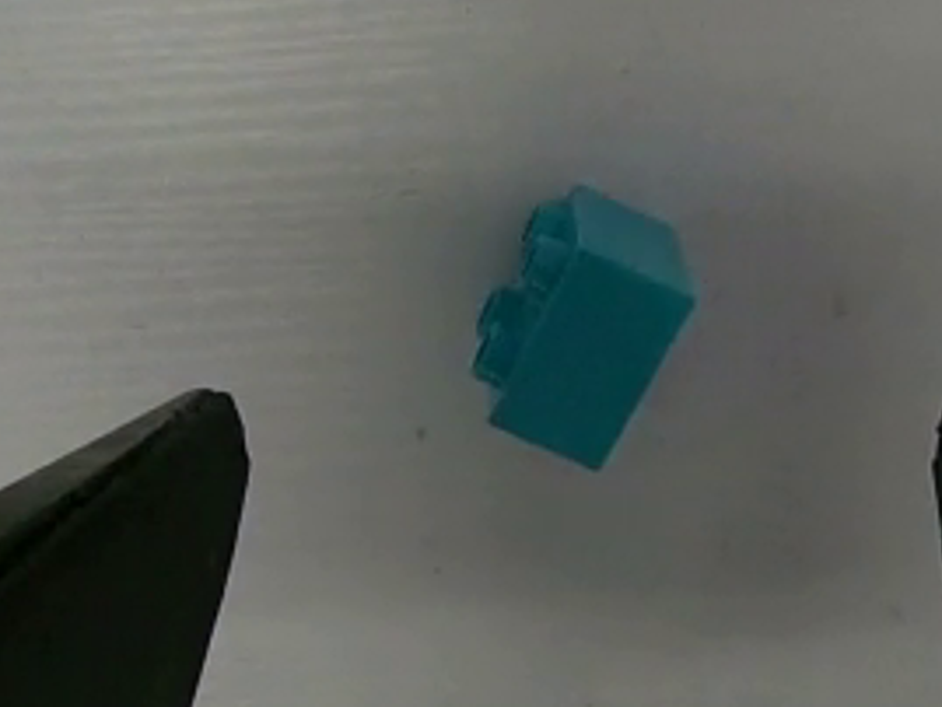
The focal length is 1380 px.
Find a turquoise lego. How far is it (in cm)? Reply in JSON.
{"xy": [579, 334], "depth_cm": 20.2}
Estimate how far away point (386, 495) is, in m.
0.244
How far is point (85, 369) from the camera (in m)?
0.231
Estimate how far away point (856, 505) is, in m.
0.252
